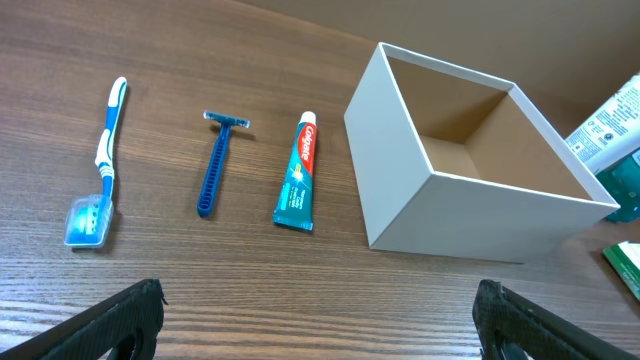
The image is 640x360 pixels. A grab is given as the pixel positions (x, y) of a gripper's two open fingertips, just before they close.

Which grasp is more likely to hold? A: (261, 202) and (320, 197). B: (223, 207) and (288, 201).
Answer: A

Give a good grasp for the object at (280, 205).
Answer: [[277, 161], [320, 170]]

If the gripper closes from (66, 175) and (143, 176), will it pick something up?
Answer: Yes

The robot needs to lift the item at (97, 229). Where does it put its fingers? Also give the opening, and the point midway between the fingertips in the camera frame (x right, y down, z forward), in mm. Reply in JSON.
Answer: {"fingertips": [[85, 149], [129, 152]], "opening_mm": 31, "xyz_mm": [-174, -24, 264]}

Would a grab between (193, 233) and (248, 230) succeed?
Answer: No

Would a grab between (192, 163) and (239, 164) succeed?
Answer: Yes

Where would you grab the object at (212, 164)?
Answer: [[196, 162], [236, 165]]

